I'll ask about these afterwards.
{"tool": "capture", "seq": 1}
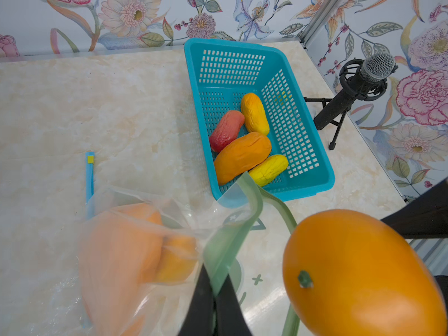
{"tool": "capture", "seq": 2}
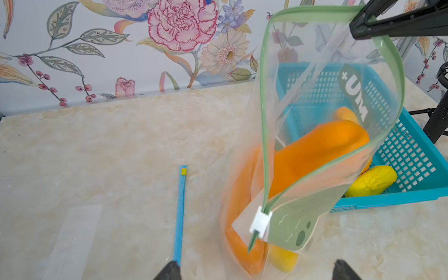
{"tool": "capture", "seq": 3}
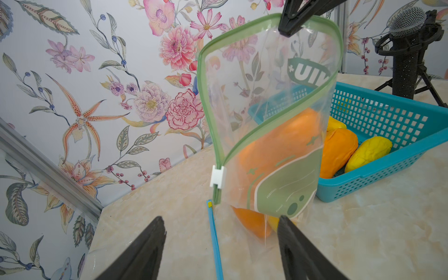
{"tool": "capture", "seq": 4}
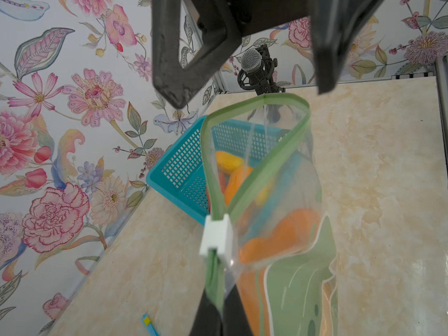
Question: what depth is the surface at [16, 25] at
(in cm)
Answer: about 39.7 cm

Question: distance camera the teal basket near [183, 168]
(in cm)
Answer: about 59.0 cm

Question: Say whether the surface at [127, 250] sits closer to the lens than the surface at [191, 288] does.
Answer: no

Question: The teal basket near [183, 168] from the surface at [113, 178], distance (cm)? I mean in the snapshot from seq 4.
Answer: about 20.7 cm

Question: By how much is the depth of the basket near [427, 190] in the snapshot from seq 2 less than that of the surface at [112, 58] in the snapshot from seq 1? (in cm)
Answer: 13.5 cm

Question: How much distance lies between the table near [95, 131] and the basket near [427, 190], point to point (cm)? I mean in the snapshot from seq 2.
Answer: about 62.7 cm

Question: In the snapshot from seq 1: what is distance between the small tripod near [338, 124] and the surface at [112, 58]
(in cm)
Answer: about 61.1 cm

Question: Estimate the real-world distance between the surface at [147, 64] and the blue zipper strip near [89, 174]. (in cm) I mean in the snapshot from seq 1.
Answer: about 28.7 cm

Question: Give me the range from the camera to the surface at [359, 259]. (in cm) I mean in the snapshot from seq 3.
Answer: about 23.6 cm

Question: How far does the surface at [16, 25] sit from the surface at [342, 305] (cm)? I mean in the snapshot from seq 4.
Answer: about 77.1 cm

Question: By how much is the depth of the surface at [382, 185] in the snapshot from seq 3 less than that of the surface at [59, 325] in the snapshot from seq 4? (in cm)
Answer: 17.1 cm

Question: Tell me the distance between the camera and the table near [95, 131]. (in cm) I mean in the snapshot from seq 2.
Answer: about 53.4 cm

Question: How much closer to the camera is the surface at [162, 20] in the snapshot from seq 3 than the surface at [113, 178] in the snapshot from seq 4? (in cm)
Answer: 13.0 cm

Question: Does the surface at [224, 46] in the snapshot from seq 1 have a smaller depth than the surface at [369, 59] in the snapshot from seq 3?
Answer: yes

